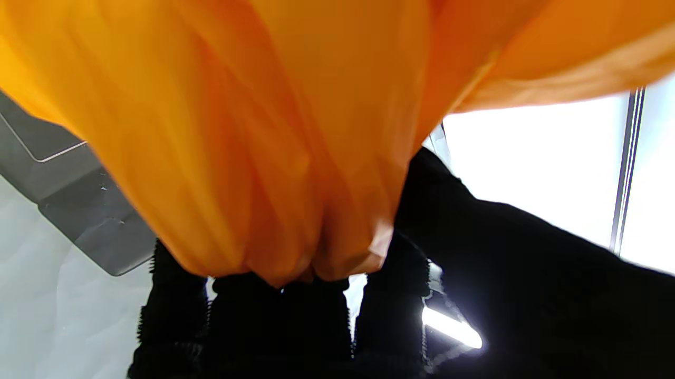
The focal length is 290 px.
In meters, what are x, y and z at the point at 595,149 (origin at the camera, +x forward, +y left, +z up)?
(0.978, -0.920, 0.136)

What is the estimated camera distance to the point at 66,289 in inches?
16.32

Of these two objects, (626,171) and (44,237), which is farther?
(626,171)

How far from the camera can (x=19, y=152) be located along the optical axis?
0.365m

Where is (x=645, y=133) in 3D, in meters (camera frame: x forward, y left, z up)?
(0.895, -1.008, 0.177)

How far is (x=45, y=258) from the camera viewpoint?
39.4 cm

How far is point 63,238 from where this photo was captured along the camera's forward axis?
1.338ft

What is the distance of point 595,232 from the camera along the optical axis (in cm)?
112.1

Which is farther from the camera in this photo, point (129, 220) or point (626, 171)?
point (626, 171)

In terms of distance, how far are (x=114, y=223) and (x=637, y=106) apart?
1391mm

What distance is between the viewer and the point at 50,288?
39.9 cm

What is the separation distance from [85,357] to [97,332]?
0.036 m

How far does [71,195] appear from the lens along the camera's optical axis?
410mm

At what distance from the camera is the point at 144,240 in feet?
1.619

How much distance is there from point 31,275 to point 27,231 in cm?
6.1

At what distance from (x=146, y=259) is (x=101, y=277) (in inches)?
2.61

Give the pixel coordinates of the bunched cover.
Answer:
(273, 174)
